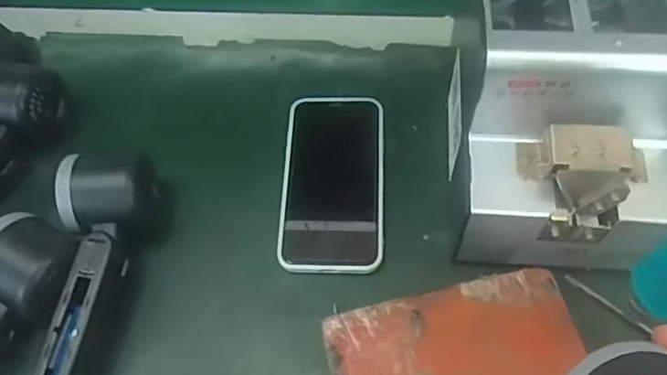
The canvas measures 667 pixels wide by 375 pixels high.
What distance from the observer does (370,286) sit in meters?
0.393

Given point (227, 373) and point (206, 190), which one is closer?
point (227, 373)

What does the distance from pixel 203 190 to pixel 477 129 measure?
0.207 metres

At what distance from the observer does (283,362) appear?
1.234ft

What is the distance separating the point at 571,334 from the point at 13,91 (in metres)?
0.422

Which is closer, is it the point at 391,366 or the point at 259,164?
the point at 391,366

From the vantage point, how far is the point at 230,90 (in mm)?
483

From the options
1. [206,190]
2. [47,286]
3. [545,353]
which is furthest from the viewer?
[206,190]

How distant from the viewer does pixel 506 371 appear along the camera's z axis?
32.5 cm

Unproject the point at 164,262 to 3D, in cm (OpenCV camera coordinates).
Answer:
(-12.1, 5.4, 41.0)

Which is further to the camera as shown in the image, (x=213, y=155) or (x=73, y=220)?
(x=213, y=155)

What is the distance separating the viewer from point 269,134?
45.4 centimetres

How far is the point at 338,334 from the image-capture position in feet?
1.114

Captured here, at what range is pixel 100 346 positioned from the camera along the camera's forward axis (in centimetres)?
38.2

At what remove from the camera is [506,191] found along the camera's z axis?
1.114 ft

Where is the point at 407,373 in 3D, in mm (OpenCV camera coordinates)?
(42, 106, 327)

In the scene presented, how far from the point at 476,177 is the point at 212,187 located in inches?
7.85

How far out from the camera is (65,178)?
15.24 inches

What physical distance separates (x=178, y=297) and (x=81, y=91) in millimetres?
210

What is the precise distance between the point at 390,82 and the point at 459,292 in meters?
0.198

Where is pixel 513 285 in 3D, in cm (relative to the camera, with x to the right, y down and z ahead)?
(10.9, 6.0, 35.0)

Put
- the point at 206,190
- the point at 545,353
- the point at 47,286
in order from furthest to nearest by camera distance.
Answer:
the point at 206,190
the point at 47,286
the point at 545,353

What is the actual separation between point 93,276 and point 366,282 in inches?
7.01
